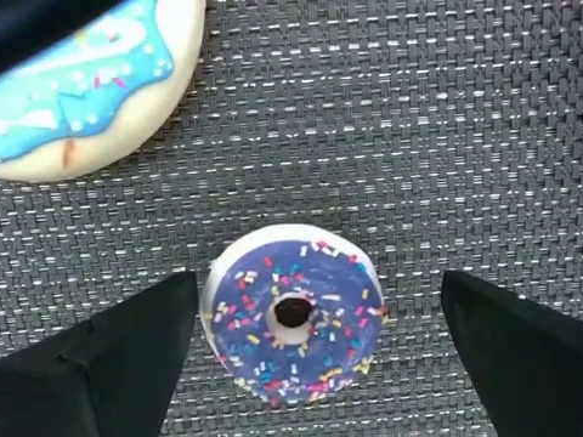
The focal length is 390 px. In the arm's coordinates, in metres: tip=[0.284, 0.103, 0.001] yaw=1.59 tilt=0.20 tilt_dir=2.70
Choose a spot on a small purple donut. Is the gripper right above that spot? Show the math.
Small purple donut: pixel (293, 311)
Going straight down, the gripper lands at: (323, 291)
Gap right in the picture ≈ -0.009 m
Gap up in the picture ≈ -0.003 m
Picture right, in the arm's axes = (cos(yaw), sin(yaw)) = (cos(1.59), sin(1.59)) = (-0.019, 1.000)
Picture up, in the arm's axes = (-sin(yaw), cos(yaw)) = (-1.000, -0.019)
Move = gap right × picture right + gap up × picture up = -0.009 × (-0.019, 1.000) + (-0.003) × (-1.000, -0.019) = (0.003, -0.009) m
Goal = tip + move = (0.284, 0.103) + (0.003, -0.009) = (0.287, 0.094) m
Distance to move = √(0.003² + (-0.009)²) = 0.009 m
Lined up (within 0.02 m)? 0.009 < 0.02, so yes
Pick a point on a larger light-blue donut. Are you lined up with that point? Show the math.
Larger light-blue donut: pixel (78, 84)
Going straight down, the gripper lands at: (323, 291)
Gap right in the picture ≈ -0.053 m
Gap up in the picture ≈ 0.051 m
Picture right, in the arm's axes = (cos(yaw), sin(yaw)) = (cos(1.59), sin(1.59)) = (-0.019, 1.000)
Picture up, in the arm's axes = (-sin(yaw), cos(yaw)) = (-1.000, -0.019)
Move = gap right × picture right + gap up × picture up = -0.053 × (-0.019, 1.000) + 0.051 × (-1.000, -0.019) = (-0.050, -0.054) m
Goal = tip + move = (0.284, 0.103) + (-0.050, -0.054) = (0.234, 0.049) m
Distance to move = √((-0.050)² + (-0.054)²) = 0.074 m
Lined up (within 0.02 m)? 0.074 ≥ 0.02, so no
